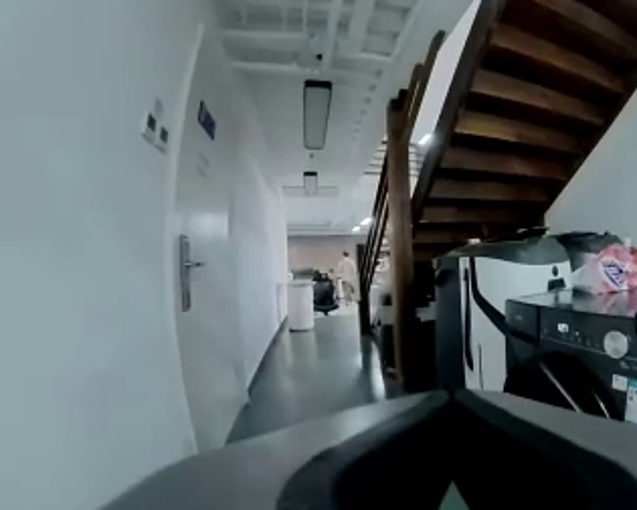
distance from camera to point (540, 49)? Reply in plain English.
Depth: 115cm.
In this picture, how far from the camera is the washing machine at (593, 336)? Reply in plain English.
52cm from the camera.
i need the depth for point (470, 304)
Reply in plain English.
133cm.
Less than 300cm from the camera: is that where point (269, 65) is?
Yes.
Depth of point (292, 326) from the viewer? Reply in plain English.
About 511cm.
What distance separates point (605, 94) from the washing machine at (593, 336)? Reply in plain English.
Close to 192cm.
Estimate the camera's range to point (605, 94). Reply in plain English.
126cm or so.
